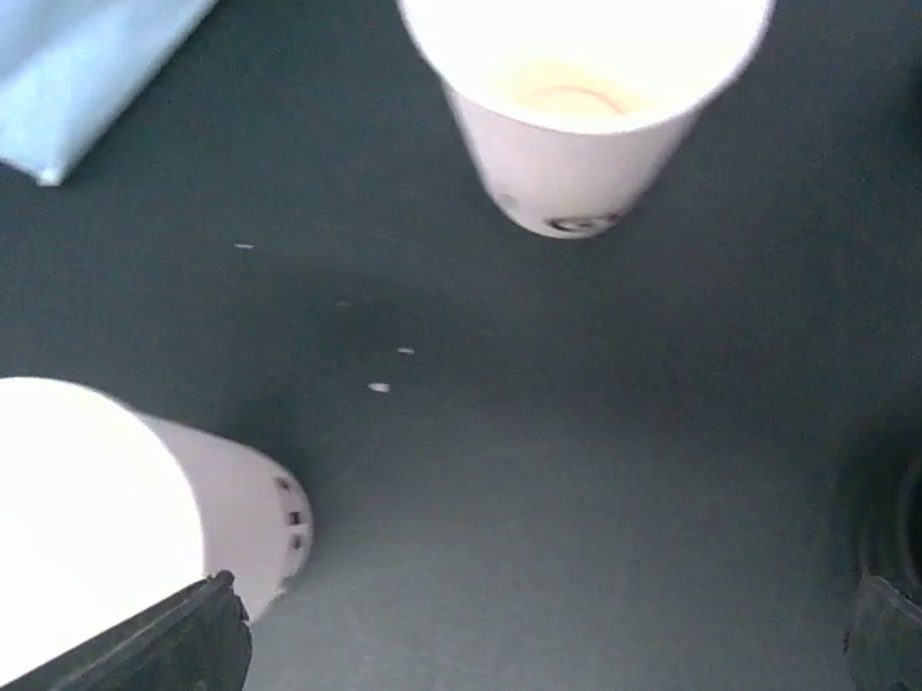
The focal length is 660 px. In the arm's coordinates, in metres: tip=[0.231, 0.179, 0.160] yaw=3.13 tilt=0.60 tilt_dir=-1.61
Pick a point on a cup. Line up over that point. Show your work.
Cup: pixel (577, 84)
Going straight down, the gripper lands at: (537, 535)
Gap right in the picture ≈ 0.016 m
Gap up in the picture ≈ 0.170 m
Picture right, in the arm's axes = (cos(yaw), sin(yaw)) = (cos(3.13), sin(3.13)) = (-1.000, 0.012)
Picture up, in the arm's axes = (-sin(yaw), cos(yaw)) = (-0.012, -1.000)
Move = gap right * picture right + gap up * picture up = 0.016 * (-1.000, 0.012) + 0.170 * (-0.012, -1.000) = (-0.018, -0.170) m
Target = tip + move = (0.231, 0.179) + (-0.018, -0.170) = (0.213, 0.009) m
Distance to move = sqrt((-0.018)^2 + (-0.170)^2) = 0.171 m
Lined up to begin with (within 0.02 m)? 0.171 >= 0.02, so no
